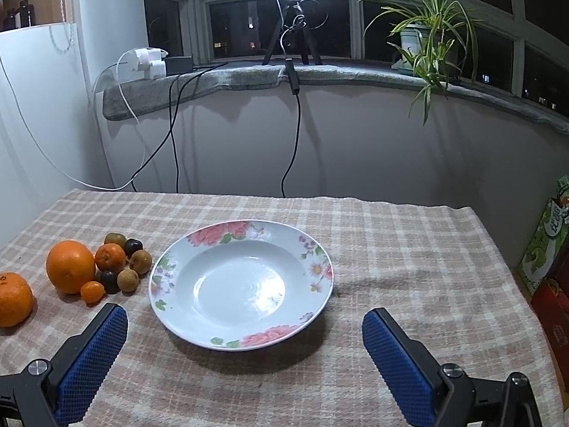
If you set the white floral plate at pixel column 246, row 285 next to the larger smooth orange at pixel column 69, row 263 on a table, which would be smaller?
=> the larger smooth orange
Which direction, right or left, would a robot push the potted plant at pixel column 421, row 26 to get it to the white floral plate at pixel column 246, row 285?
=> left
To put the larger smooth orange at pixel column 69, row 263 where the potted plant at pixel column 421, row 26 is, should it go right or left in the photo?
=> right
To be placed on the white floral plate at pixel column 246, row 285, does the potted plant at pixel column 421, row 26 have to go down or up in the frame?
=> down
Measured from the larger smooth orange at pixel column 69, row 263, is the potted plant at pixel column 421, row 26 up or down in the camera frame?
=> up
